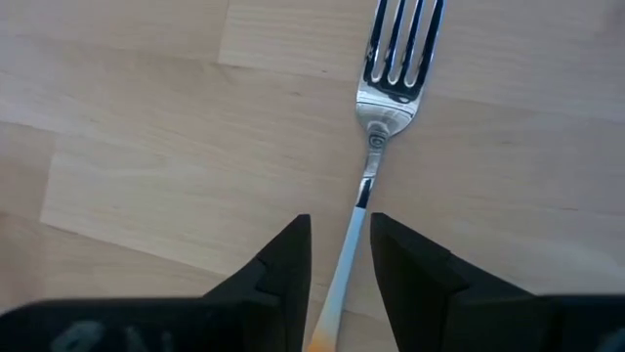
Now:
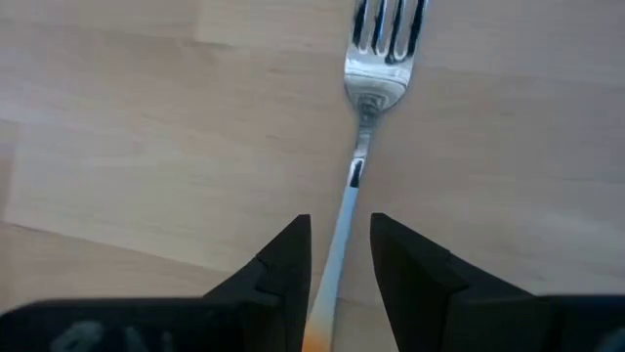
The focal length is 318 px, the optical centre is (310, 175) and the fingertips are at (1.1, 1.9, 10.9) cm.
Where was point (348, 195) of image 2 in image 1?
[356, 214]
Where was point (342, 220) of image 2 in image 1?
[349, 240]
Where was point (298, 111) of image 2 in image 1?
[311, 133]
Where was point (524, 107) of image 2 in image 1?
[530, 138]
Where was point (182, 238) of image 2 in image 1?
[196, 245]
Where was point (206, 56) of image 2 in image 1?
[226, 77]
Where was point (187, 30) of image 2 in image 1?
[209, 53]
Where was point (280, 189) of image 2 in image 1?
[291, 204]
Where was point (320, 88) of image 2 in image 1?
[333, 112]
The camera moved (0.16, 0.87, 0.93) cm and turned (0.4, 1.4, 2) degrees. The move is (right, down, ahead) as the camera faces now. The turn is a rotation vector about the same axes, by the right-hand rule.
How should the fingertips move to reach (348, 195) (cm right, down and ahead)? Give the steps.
Same point in image 1: (356, 214)
Lens distortion: small
Without the rotation = (356, 214) rotated by (-0.4, -1.4, -2) degrees = (349, 215)
Parallax in y = 215 - 195 = 20 px
Pixels from centre = 215 - 175 = 40 px
Depth = (focal length * move down - pixels from centre * move ahead) / parallax = (318 * 0.87 - 40 * 0.93) / 20 = (276.66 - 37.2) / 20 = 239.46 / 20 = 12.0 cm
Right of the camera = (x - centre x) * depth / focal length = (348 - 310) * 12.0 / 318 = 1.4 cm
Down from the camera = (y - centre y) * depth / focal length = (195 - 175) * 12.0 / 318 = 0.8 cm
From the fingertips = (right, down, depth) - fingertips = (1.4, 0.8, 12.0) - (1.1, 1.9, 10.9) = (0.3, -1.1, 1.1) cm
Between the fingers? maybe
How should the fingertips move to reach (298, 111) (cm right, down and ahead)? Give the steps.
Same point in image 1: (311, 133)
Lens distortion: small
Without the rotation = (311, 133) rotated by (-0.4, -1.4, -2) degrees = (302, 135)
Parallax in y = 135 - 111 = 24 px
Pixels from centre = 135 - 175 = -40 px
Depth = (focal length * move down - pixels from centre * move ahead) / parallax = (318 * 0.87 - (-40) * 0.93) / 24 = (276.66 - (-37.2)) / 24 = 313.86 / 24 = 13.1 cm
Right of the camera = (x - centre x) * depth / focal length = (298 - 310) * 13.1 / 318 = -0.5 cm
Down from the camera = (y - centre y) * depth / focal length = (111 - 175) * 13.1 / 318 = -2.6 cm
From the fingertips = (right, down, depth) - fingertips = (-0.5, -2.6, 13.1) - (1.1, 1.9, 10.9) = (-1.6, -4.5, 2.2) cm
Between the fingers? no
